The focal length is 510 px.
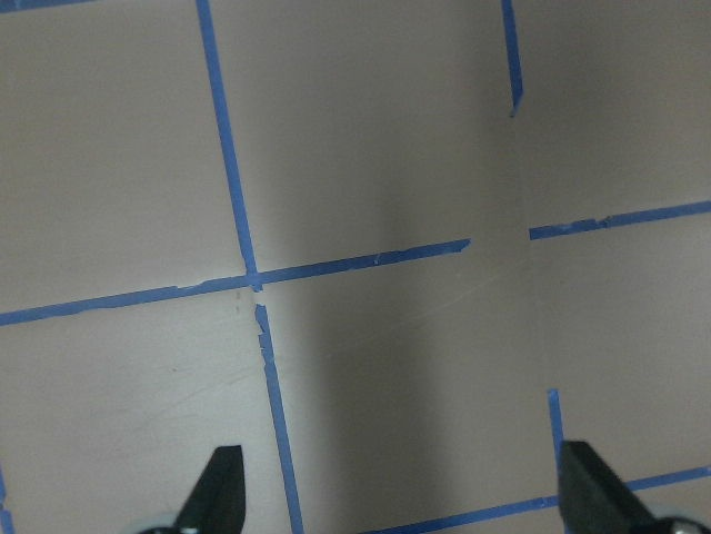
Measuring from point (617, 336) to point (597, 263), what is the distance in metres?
0.07

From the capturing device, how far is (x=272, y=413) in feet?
1.49

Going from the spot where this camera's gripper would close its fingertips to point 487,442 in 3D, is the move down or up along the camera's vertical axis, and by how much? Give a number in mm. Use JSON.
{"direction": "down", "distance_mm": 101}

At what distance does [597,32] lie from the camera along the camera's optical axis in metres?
0.44

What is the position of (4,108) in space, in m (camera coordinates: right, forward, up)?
(-0.295, 0.425, 0.131)

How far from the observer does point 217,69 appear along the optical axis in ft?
1.41

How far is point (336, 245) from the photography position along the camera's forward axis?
1.463 ft

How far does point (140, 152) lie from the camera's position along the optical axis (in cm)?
43.3

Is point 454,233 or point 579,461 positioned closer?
point 579,461

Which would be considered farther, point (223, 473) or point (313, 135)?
point (313, 135)

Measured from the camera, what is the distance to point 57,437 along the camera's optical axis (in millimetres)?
447

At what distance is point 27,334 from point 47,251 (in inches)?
2.89

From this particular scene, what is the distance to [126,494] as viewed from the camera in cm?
45.4

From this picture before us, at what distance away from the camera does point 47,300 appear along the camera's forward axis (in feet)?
1.44

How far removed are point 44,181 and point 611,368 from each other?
0.52 metres

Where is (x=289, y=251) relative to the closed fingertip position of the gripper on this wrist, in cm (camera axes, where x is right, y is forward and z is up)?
(-7.3, 28.4, 7.1)

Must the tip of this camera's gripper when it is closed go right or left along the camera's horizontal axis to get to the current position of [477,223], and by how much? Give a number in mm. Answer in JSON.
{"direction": "right", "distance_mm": 91}

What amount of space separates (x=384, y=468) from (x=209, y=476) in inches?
14.44

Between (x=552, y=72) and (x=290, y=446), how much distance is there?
400 mm

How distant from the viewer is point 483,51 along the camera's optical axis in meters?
0.44

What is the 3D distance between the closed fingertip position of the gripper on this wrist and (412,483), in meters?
0.34

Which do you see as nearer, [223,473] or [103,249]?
[223,473]

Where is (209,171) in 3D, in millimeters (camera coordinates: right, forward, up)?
(-128, 436, 80)

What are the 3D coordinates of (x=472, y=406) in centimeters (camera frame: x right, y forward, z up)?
(10.1, 46.3, -12.6)

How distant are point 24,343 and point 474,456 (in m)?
0.41
